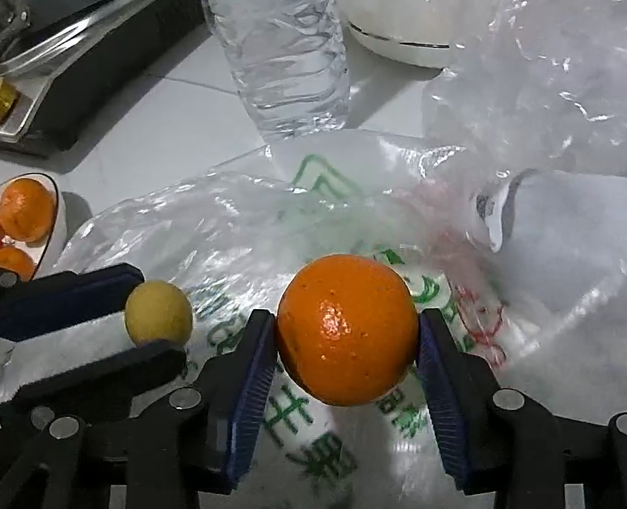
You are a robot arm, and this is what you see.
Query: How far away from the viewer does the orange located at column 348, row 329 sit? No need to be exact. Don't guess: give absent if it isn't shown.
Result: around 4 inches
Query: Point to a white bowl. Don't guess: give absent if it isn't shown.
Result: column 406, row 50
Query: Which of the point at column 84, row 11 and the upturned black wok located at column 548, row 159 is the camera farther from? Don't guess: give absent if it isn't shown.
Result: absent
